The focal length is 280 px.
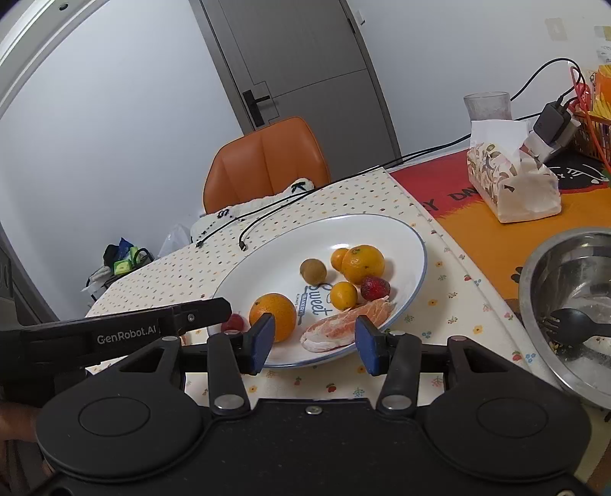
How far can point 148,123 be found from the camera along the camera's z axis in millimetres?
1473

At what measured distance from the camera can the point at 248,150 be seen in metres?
0.928

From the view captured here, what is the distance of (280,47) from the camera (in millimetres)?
1362

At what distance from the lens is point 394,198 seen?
1.355 ft

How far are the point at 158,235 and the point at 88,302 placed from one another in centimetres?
89.9

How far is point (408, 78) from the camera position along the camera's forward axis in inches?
44.66

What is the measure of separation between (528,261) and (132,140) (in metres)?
2.049

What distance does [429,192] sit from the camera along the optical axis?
399 mm

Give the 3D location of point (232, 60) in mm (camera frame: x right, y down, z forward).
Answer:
(-485, -1141, 1363)

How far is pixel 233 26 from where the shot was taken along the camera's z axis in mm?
1253

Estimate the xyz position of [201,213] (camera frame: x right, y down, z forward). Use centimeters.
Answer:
(-75.3, -25.8, 179.7)

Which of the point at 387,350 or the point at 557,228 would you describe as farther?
the point at 557,228

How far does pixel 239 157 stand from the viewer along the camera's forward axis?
0.934 m

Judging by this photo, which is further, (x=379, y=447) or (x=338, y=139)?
(x=338, y=139)

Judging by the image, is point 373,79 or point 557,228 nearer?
point 557,228

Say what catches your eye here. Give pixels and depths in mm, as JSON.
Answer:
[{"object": "plate", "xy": [414, 244], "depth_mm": 236}, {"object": "peeled citrus segment", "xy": [345, 324], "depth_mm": 196}]

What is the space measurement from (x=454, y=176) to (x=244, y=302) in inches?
14.61

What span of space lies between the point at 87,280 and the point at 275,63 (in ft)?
6.845
